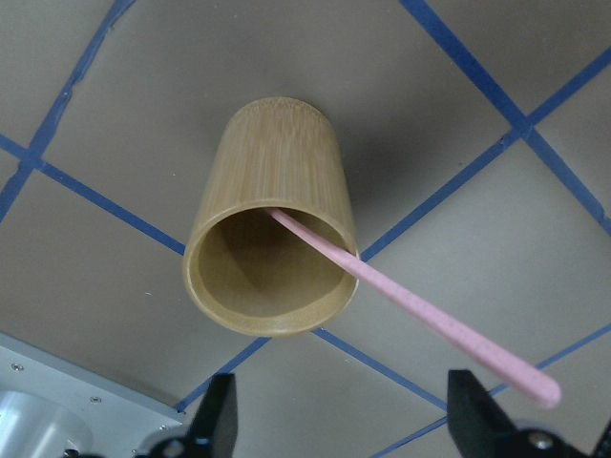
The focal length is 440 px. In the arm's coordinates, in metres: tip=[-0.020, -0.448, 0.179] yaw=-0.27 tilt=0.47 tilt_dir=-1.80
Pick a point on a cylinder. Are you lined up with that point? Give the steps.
Cylinder: at (253, 277)
Going straight down, the gripper lands at: (317, 175)
Error right in the picture ~ -0.041 m
Error up in the picture ~ -0.021 m
Picture right, in the arm's axes = (cos(yaw), sin(yaw)) = (cos(-0.27), sin(-0.27)) = (0.964, -0.267)
Picture up, in the arm's axes = (-sin(yaw), cos(yaw)) = (0.267, 0.964)
Move = error right * picture right + error up * picture up = -0.041 * (0.964, -0.267) + (-0.021) * (0.267, 0.964) = (-0.045, -0.009) m
Target = tip + move = (-0.020, -0.448) + (-0.045, -0.009) = (-0.065, -0.457) m
Length of the move = sqrt((-0.045)**2 + (-0.009)**2) = 0.046 m
Lined up (within 0.02 m)? 0.046 >= 0.02, so no
